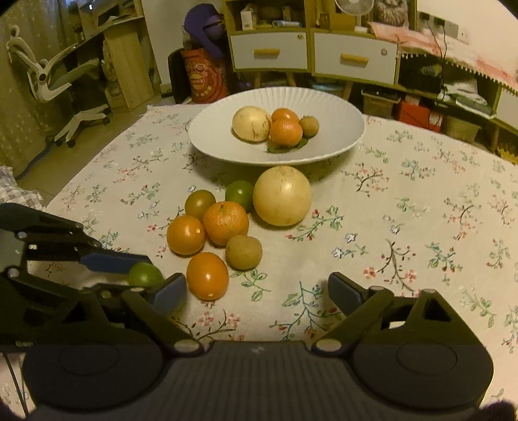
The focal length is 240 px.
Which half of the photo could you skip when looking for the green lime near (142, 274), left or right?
right
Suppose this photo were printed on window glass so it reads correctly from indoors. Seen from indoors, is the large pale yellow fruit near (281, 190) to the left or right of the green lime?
right
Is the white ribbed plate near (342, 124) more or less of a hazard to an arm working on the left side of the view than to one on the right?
less
